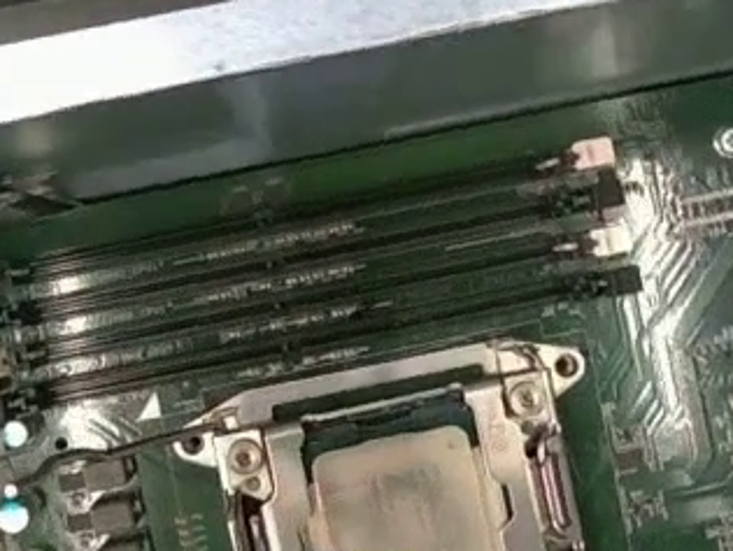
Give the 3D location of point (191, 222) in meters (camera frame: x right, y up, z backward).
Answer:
(-0.043, 0.013, -0.225)

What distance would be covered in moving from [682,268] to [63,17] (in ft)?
0.625

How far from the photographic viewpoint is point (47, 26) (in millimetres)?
77

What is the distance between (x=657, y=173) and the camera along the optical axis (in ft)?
0.770

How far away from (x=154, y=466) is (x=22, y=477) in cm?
3.3

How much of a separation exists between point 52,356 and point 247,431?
0.051 meters

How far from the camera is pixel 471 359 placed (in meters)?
0.229

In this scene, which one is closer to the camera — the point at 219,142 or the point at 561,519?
the point at 219,142

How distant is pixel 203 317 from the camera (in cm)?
22.5

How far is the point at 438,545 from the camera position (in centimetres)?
22.3

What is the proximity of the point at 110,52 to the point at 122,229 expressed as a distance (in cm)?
15.1

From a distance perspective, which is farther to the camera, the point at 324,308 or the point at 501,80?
the point at 324,308

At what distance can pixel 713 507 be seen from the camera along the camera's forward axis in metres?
0.237

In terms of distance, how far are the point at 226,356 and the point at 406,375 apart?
4.4cm

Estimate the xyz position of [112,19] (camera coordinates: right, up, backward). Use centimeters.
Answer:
(-2.2, 2.2, -7.8)

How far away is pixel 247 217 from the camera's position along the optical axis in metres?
0.225

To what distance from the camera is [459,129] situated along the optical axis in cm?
22.3

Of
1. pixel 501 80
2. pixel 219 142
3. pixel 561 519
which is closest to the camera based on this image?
pixel 501 80

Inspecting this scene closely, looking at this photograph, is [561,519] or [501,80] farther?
[561,519]

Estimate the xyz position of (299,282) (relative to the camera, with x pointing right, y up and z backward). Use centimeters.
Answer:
(-1.7, -0.2, -22.6)

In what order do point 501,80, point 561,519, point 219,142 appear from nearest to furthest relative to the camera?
1. point 501,80
2. point 219,142
3. point 561,519

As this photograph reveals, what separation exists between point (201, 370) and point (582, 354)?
0.094m

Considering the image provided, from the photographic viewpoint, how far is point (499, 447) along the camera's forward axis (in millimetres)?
225
